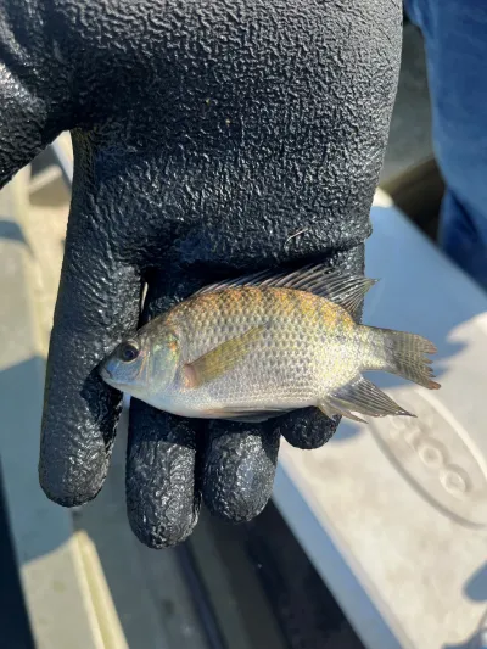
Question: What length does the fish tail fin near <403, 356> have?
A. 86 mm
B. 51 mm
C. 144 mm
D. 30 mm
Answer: D.

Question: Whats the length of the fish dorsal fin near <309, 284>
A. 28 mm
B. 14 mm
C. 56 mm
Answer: C.

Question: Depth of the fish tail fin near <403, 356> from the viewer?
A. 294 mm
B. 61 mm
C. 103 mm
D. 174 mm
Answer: A.

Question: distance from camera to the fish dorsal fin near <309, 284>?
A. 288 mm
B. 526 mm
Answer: A.

